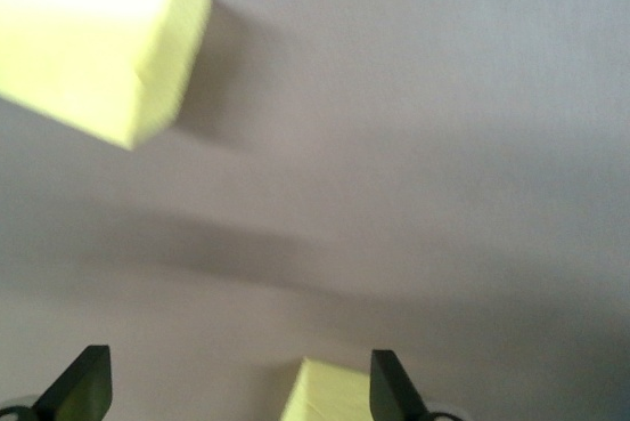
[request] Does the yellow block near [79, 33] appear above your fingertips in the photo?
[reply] yes
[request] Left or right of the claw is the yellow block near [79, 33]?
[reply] left
